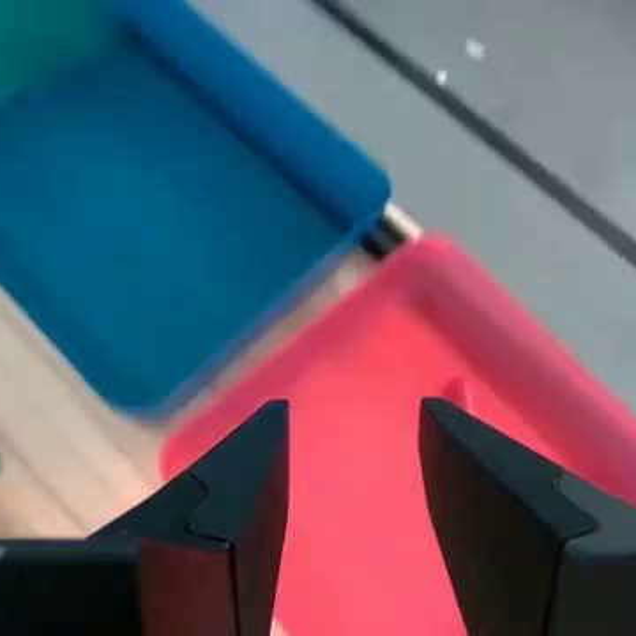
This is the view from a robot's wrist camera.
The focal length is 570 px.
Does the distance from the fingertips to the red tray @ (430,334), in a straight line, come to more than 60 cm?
no
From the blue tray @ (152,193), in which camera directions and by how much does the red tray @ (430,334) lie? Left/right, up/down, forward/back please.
right: 16.9 cm, down: 8.7 cm, back: 1.4 cm
